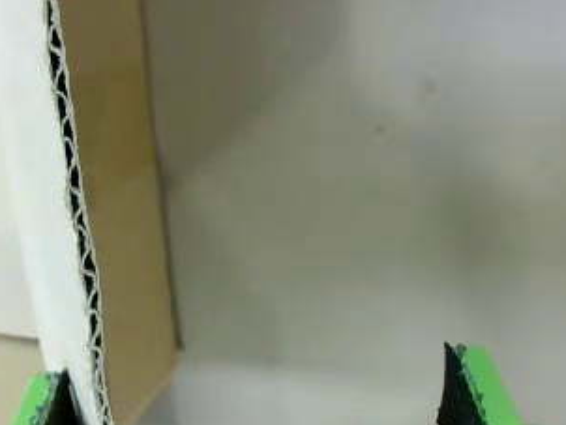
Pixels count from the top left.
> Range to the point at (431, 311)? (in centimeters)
28.5
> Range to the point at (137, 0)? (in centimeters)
27.7
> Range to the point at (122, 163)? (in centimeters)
27.0
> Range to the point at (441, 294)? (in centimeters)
28.1
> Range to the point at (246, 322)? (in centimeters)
31.1
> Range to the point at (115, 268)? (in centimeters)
26.9
